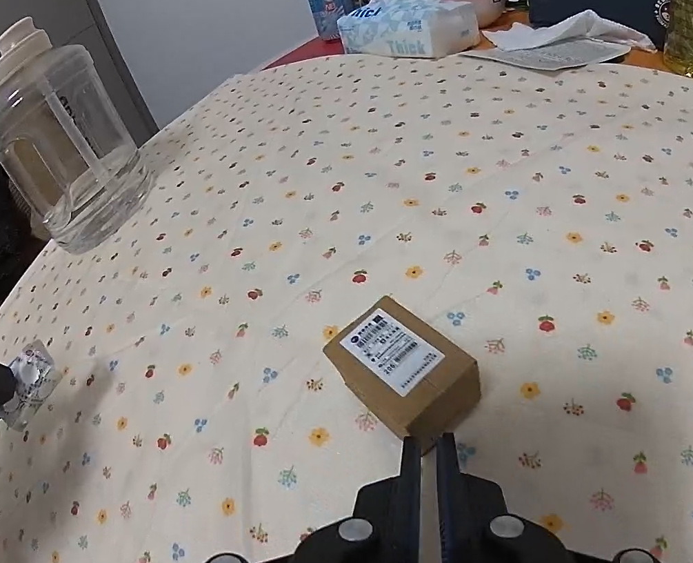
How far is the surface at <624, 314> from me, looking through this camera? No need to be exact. 15 centimetres
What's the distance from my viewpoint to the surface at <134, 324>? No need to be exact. 24 centimetres
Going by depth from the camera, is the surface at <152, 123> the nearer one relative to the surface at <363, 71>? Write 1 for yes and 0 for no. 0
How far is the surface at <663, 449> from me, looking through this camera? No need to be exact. 11 centimetres
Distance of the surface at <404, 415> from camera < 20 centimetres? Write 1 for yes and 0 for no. 1
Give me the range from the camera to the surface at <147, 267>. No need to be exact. 28 centimetres
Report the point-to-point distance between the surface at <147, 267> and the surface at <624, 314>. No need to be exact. 29 centimetres
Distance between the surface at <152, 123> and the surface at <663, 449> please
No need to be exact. 194 centimetres
